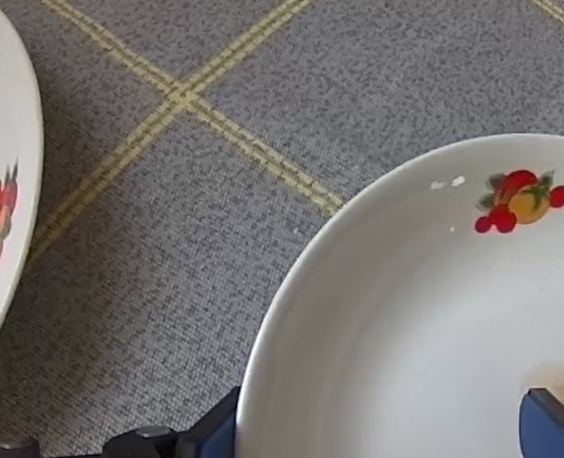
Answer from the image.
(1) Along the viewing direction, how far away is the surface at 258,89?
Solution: 21.8 cm
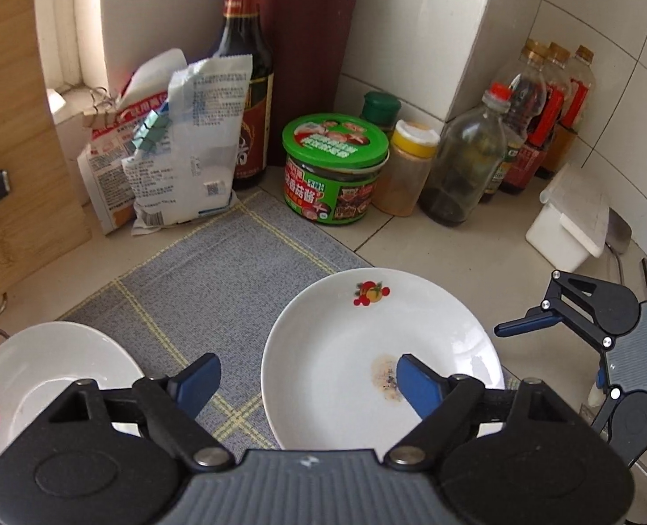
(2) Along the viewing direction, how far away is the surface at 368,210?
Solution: 36.8 cm
